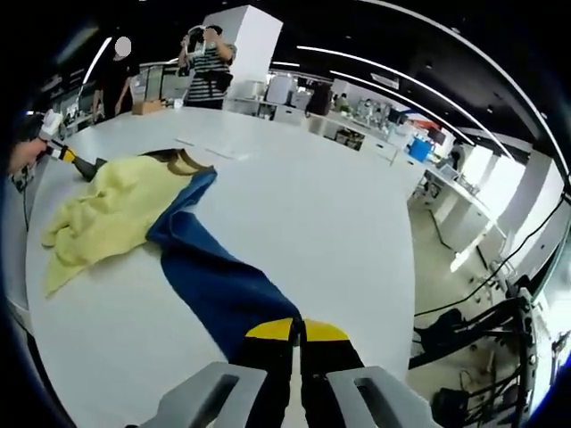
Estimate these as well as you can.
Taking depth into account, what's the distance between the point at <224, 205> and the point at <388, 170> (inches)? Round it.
29 in
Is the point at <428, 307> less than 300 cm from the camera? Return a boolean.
True
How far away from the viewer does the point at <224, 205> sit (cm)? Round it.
29 cm
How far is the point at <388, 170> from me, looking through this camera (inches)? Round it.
29 in
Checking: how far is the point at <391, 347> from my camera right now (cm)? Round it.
17 cm
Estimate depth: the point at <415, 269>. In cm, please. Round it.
150 cm
